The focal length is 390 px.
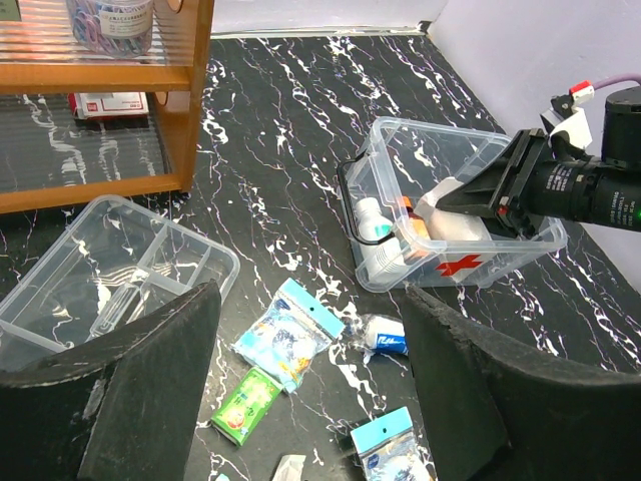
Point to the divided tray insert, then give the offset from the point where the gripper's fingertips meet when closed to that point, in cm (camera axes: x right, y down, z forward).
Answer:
(100,270), offset (-20.1, 0.7, 22.2)

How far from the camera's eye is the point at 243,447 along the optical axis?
338 millimetres

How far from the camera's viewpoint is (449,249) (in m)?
0.378

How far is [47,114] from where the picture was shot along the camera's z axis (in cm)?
43.4

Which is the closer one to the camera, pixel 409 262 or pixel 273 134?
pixel 409 262

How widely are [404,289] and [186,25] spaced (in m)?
0.353

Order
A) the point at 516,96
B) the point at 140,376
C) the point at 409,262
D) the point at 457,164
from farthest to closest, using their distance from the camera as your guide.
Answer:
the point at 516,96
the point at 457,164
the point at 409,262
the point at 140,376

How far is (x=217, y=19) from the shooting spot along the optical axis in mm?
605

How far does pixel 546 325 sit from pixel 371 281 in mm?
271

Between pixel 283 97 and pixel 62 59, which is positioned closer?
pixel 62 59

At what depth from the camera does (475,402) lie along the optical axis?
0.081 metres

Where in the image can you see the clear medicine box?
(470, 266)

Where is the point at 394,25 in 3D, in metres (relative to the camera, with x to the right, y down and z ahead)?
(0.167, -0.449, 0.805)

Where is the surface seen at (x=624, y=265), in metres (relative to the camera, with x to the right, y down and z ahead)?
(0.528, 0.037, 0.659)

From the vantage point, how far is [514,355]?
8.0 centimetres

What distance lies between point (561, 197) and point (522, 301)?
8.24 inches

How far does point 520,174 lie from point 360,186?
0.170m

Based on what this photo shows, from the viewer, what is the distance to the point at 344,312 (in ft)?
1.425

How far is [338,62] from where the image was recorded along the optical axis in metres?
0.667
